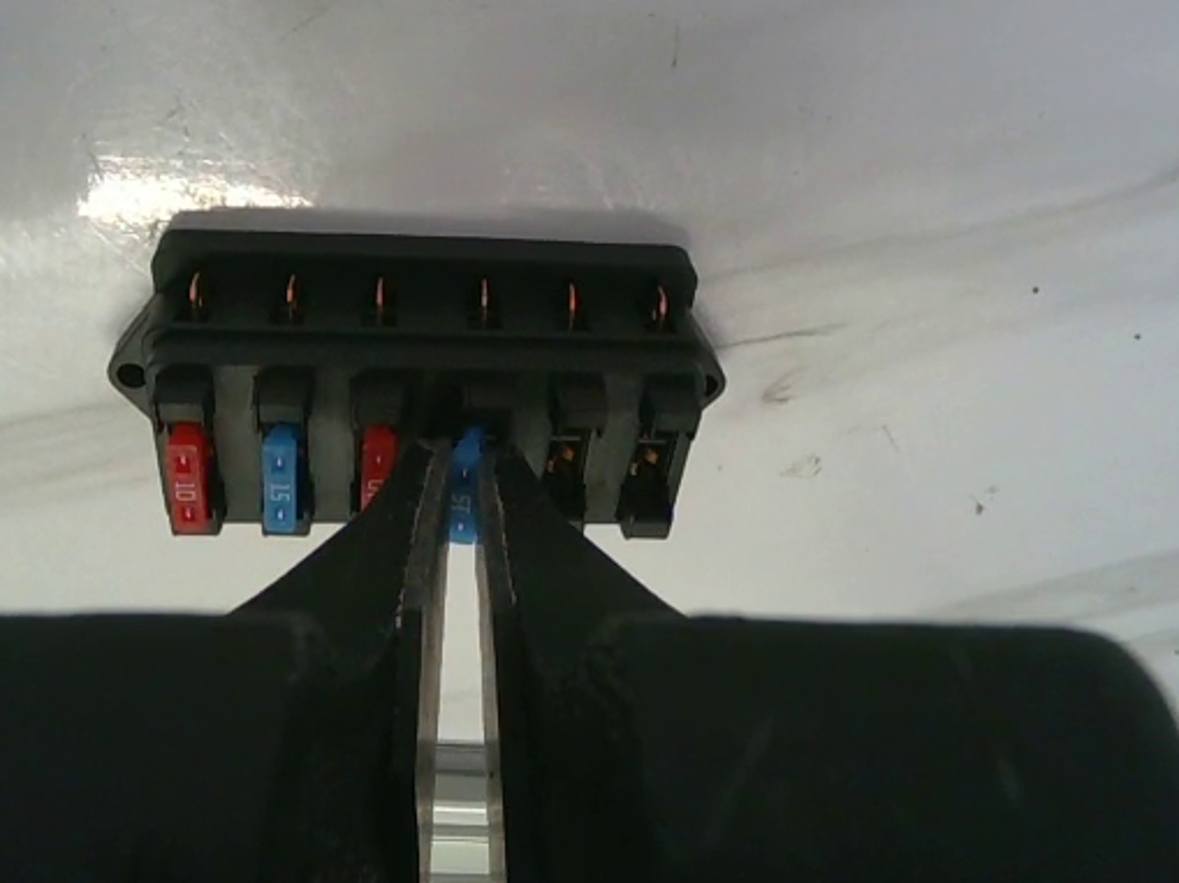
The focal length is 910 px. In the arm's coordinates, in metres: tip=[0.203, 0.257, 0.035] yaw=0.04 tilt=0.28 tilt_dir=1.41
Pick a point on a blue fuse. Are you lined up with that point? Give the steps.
Blue fuse: at (283, 439)
Spot straight below the gripper: (440, 348)
Error right in the picture: about -0.025 m
Error up in the picture: about 0.007 m (measured in the arm's xy plane; from this camera angle, the point appears below the landing spot)
Picture right, in the arm's axes = (cos(yaw), sin(yaw)) = (cos(0.04), sin(0.04)) = (0.999, 0.040)
Picture up, in the arm's axes = (-sin(yaw), cos(yaw)) = (-0.040, 0.999)
Move = error right * picture right + error up * picture up = -0.025 * (0.999, 0.040) + 0.007 * (-0.040, 0.999) = (-0.025, 0.006) m
New position = tip + move = (0.203, 0.257) + (-0.025, 0.006) = (0.178, 0.263) m
Length of the move = sqrt((-0.025)^2 + 0.006^2) = 0.026 m
Lined up (within 0.02 m)? 0.026 >= 0.02, so no
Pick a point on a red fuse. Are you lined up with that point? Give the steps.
Red fuse: at (186, 455)
Spot straight below the gripper: (440, 348)
Error right in the picture: about -0.041 m
Error up in the picture: about 0.005 m (measured in the arm's xy plane; from this camera angle, the point appears below the landing spot)
Picture right, in the arm's axes = (cos(yaw), sin(yaw)) = (cos(0.04), sin(0.04)) = (0.999, 0.040)
Picture up, in the arm's axes = (-sin(yaw), cos(yaw)) = (-0.040, 0.999)
Move = error right * picture right + error up * picture up = -0.041 * (0.999, 0.040) + 0.005 * (-0.040, 0.999) = (-0.041, 0.003) m
New position = tip + move = (0.203, 0.257) + (-0.041, 0.003) = (0.162, 0.260) m
Length of the move = sqrt((-0.041)^2 + 0.003^2) = 0.041 m
Lined up (within 0.02 m)? 0.041 >= 0.02, so no
